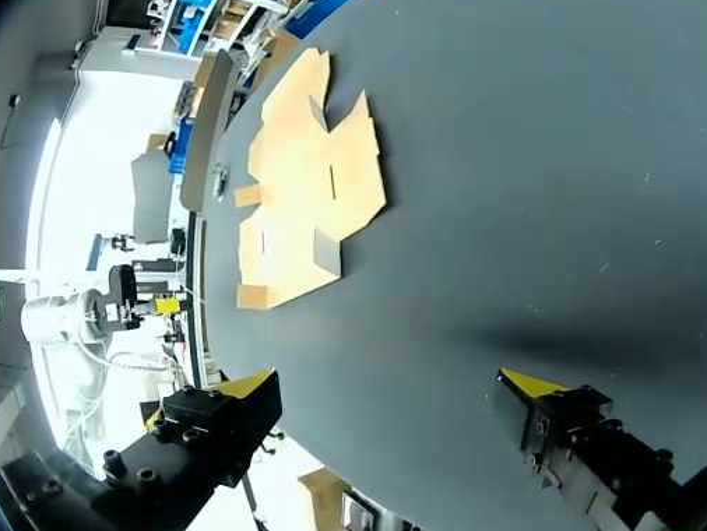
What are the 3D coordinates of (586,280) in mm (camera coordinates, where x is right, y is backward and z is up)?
(129, -127, -7)

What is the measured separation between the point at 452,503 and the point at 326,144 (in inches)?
15.51

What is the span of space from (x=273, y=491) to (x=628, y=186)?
3594 mm

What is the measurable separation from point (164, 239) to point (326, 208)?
3060 millimetres

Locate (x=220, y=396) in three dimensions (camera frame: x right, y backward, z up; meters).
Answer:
(-0.044, -0.082, -0.041)

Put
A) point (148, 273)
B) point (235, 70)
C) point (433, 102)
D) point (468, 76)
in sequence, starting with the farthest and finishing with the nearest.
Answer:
1. point (235, 70)
2. point (148, 273)
3. point (433, 102)
4. point (468, 76)

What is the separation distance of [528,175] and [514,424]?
0.148 m

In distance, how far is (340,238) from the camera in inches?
11.76

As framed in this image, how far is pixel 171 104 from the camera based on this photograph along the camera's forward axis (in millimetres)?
2616

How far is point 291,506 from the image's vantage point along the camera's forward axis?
214.2cm

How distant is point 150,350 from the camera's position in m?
2.549

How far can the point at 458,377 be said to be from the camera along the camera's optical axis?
0.617 ft

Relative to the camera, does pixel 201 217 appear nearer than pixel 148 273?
No

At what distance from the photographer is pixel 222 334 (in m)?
0.665

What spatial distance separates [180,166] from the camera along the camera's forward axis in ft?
6.595

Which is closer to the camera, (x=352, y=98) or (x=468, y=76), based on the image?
(x=468, y=76)

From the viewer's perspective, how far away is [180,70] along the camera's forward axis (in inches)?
97.19

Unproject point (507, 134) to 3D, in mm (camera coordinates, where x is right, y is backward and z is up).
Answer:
(101, -165, 90)

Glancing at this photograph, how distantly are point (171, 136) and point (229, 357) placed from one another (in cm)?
219.8

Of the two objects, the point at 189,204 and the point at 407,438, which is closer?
the point at 407,438

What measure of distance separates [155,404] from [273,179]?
332.7cm

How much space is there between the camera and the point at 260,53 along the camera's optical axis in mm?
2203

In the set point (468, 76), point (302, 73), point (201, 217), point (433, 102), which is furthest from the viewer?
point (201, 217)
